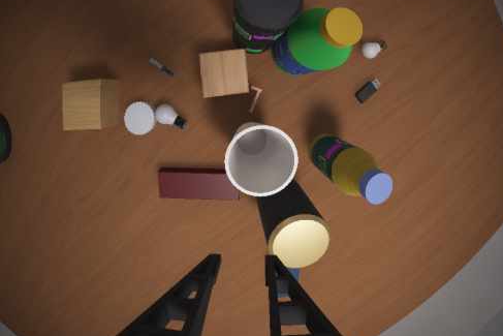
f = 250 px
Check whether the end effector's approach axis comes within 0.5 inches of the cup located at <260, 159>. True or false?
=> False.
By how much should the gripper move forward to bring its tips level with the bottle located at <317, 40>, in inches?
=> 2.9 inches.
Quick check: the can located at <263, 13> or the bulb located at <169, 116>, which is closer to the claw?
=> The can.
Is the cube located at <223, 72> located on the left relative to the gripper in this image? True or false?
=> True.
To get my fingers lined up with the bottle located at <350, 169>, which way and how far do I move sideways, in inches?
=> Right: 3.8 inches.
